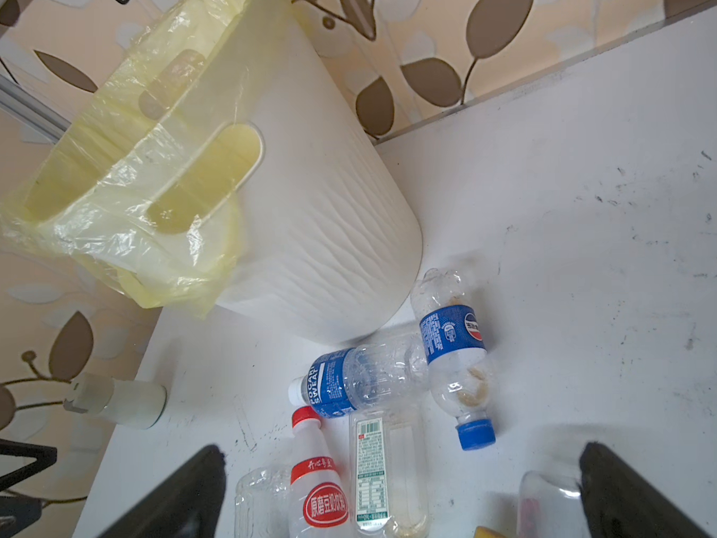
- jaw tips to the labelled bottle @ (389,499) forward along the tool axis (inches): 5
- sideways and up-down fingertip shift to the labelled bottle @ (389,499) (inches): left: 0, down: 8
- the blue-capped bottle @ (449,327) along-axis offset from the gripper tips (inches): 8
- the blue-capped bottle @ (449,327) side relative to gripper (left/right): right
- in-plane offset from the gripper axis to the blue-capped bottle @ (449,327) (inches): right: 2, down: 4
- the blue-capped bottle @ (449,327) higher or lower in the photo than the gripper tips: higher
